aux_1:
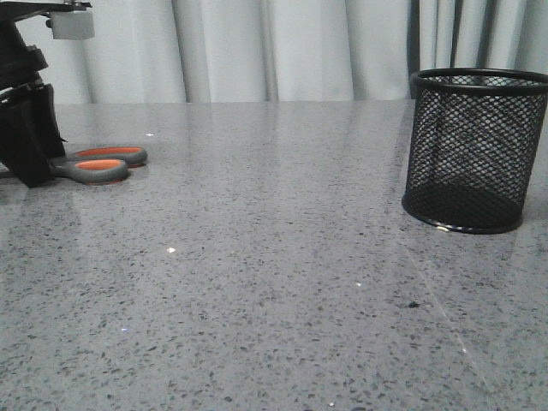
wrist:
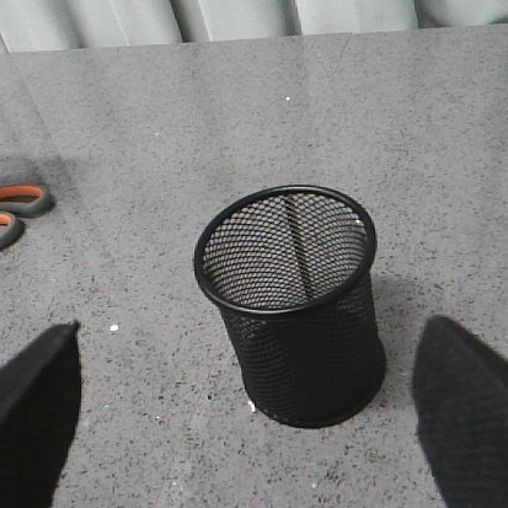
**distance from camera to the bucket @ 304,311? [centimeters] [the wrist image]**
Roughly 26.2 centimeters

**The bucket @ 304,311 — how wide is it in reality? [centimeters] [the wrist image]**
Roughly 7.7 centimeters

